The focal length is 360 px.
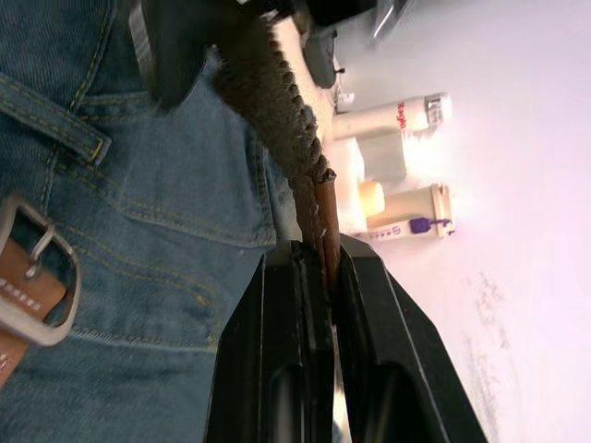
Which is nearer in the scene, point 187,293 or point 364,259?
point 364,259

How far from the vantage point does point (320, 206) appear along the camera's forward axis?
0.083m

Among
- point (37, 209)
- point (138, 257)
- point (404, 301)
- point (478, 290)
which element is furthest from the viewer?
point (478, 290)

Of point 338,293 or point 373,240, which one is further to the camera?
point 373,240

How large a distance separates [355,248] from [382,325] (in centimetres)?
2.2

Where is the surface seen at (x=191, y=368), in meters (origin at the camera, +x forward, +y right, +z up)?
(0.218, -0.063, -0.091)

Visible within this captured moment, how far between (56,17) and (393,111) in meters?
0.609

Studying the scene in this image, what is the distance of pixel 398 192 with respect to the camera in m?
0.621

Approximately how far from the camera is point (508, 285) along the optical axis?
57.7 cm

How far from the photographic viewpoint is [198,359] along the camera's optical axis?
0.226 meters

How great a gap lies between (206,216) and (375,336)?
0.704ft

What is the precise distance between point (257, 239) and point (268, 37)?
9.04 inches

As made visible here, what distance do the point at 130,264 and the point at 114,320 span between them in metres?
0.029

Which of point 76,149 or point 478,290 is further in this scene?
point 478,290

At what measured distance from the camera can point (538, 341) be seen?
536 millimetres

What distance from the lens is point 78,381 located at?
0.153m

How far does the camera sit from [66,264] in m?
0.149

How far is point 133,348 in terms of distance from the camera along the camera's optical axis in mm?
182

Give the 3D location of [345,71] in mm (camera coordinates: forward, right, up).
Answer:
(840, 120, 345)

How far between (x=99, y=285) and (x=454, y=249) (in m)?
0.584

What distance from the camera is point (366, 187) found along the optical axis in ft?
1.864

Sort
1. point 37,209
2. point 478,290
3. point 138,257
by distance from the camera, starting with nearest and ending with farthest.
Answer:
point 37,209 → point 138,257 → point 478,290

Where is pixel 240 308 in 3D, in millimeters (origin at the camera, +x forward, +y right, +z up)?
(69, -10, -17)
